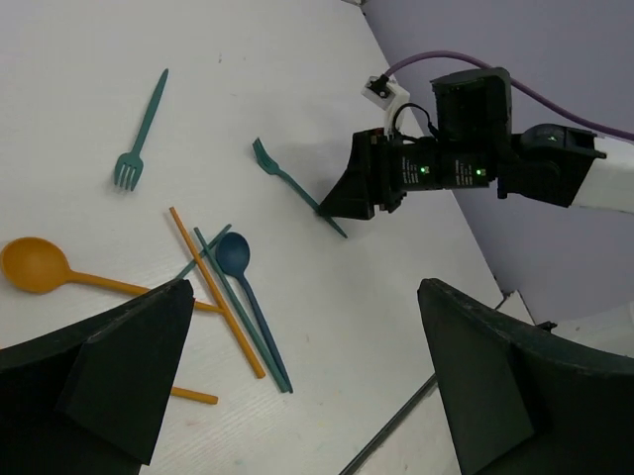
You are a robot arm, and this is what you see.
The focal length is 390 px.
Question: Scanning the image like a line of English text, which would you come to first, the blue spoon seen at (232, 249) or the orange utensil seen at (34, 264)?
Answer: The orange utensil

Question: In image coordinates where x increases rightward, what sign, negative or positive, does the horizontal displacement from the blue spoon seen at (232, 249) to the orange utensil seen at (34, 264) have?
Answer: Negative

